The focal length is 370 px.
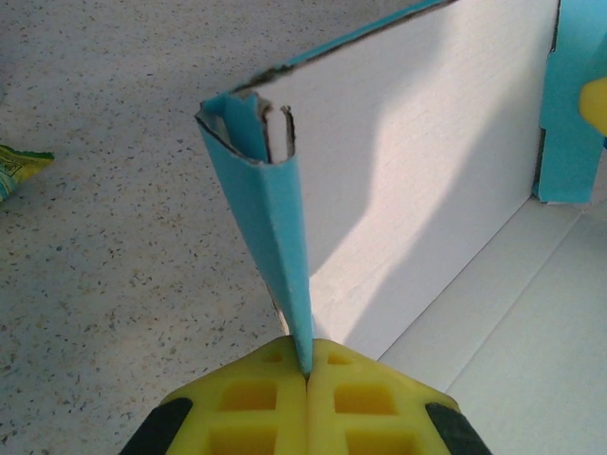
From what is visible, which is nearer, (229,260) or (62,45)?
(229,260)

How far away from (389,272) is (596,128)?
0.128 meters

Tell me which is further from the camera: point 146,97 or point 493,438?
point 146,97

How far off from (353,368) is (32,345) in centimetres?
19.1

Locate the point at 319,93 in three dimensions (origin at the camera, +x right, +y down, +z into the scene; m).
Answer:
(0.004, -0.030, 0.084)

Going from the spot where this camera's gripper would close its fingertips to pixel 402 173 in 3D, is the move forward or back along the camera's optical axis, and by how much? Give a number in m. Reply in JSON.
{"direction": "forward", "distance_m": 0.029}

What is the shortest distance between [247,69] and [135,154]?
0.137m

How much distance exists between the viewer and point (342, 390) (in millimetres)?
70

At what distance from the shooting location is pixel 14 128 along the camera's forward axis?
0.239 m

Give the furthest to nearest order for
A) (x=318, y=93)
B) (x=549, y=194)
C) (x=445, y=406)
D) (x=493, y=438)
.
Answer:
(x=549, y=194), (x=493, y=438), (x=318, y=93), (x=445, y=406)

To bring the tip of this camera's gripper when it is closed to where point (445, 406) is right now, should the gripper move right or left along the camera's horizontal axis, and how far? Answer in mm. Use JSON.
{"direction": "right", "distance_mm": 23}

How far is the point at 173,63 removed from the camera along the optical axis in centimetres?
30.9

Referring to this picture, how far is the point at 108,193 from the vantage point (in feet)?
0.782

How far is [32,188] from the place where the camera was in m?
0.224

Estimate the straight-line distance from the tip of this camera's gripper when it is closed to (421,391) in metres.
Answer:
0.034

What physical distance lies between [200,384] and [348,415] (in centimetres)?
2.8

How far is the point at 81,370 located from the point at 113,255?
2.58 inches

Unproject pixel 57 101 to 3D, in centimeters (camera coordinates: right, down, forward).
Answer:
(-17.3, -8.8, 25.7)

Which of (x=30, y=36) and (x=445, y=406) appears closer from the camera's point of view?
(x=445, y=406)

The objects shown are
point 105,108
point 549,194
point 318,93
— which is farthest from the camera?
point 105,108

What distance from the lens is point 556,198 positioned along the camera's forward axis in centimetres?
21.1

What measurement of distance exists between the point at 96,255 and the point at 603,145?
28.5 centimetres

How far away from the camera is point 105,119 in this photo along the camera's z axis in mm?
263

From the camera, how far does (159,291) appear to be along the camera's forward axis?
221 millimetres

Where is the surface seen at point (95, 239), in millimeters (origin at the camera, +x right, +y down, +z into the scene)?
(-126, 8, 223)

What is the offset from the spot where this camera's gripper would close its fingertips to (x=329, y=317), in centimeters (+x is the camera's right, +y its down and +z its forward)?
(0.7, -0.4, 3.1)

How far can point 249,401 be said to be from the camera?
0.236 feet
